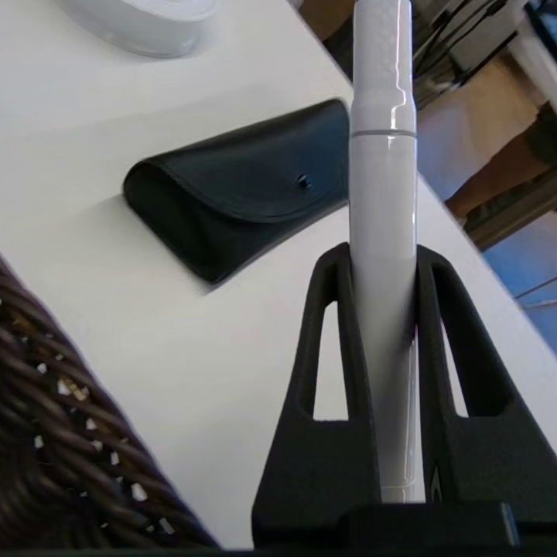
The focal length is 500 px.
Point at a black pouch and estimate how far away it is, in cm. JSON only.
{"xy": [226, 194], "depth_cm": 27.3}
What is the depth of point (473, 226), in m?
1.493
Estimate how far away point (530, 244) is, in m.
2.310
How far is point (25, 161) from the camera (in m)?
0.252
